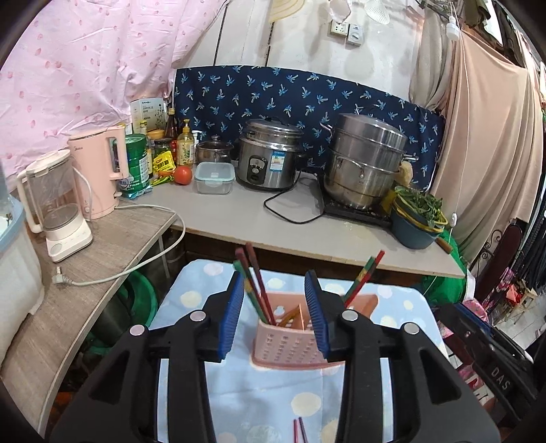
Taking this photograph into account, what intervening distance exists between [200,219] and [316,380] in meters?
0.507

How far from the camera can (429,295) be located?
29.16 inches

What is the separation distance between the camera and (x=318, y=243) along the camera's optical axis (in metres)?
0.589

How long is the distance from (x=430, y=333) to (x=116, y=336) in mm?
869

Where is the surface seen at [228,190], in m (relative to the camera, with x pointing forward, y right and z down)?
(0.743, -0.165, -0.110)

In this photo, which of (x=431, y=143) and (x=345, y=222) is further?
(x=431, y=143)

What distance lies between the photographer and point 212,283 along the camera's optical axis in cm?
45.2

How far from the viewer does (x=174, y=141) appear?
820mm

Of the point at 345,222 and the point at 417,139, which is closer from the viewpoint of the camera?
the point at 345,222

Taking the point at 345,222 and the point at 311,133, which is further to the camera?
the point at 311,133

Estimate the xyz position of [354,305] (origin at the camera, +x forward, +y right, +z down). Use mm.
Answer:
(306, 132, 138)

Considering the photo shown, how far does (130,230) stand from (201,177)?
32.4cm

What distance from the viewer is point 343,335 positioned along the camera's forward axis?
0.070m

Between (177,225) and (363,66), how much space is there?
1146 millimetres

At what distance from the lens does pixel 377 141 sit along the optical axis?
1.885 ft

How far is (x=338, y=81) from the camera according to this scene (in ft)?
2.571

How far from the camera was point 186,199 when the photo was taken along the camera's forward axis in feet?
2.203

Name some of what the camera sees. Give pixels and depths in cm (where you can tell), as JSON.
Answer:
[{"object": "blender", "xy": [58, 208]}, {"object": "rice cooker", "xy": [270, 160], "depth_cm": 73.5}, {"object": "pink kettle", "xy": [99, 170], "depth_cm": 40.9}, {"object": "steel steamer pot", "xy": [365, 164], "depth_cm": 61.7}, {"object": "blue dotted cloth", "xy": [403, 307], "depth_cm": 44.7}, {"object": "pink perforated utensil holder", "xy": [290, 344], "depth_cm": 25.4}]
